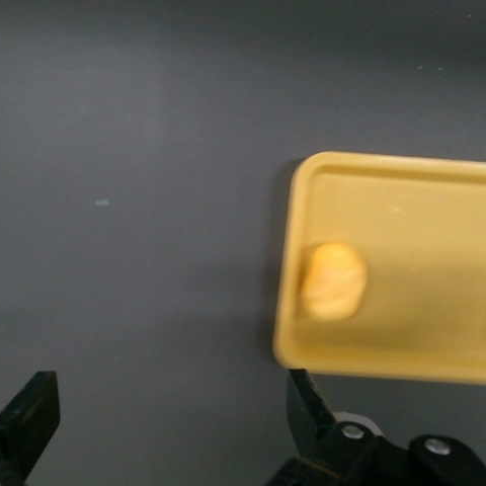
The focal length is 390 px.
claw alignment to the tray at x=438, y=214:
Right 29.6 centimetres, up 7.5 centimetres.
fingers to the tray at x=438, y=214 forward along the gripper's pointing direction:
30.8 centimetres.
